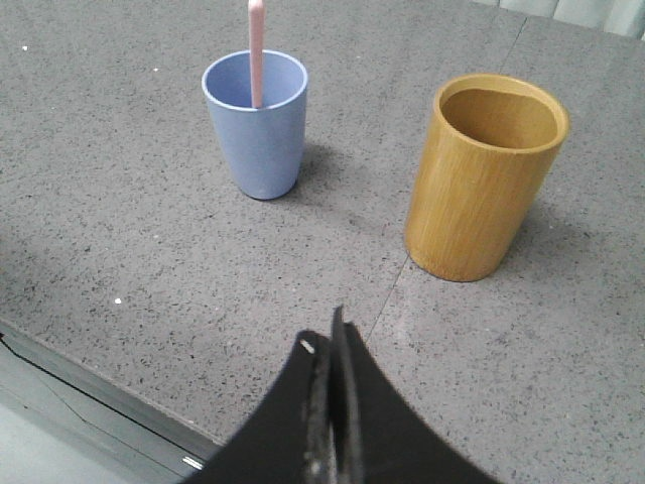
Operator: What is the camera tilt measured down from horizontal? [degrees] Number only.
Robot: 51
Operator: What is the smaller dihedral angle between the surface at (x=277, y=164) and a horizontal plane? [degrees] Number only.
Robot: 83
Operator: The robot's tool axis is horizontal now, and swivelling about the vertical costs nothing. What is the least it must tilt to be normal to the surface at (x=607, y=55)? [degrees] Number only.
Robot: 90
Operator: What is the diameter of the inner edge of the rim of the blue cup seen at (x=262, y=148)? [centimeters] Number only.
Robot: 7
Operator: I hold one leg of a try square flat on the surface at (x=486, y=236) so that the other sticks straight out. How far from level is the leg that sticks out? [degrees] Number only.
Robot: 1
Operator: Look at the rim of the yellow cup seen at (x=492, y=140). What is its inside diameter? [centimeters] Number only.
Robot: 7
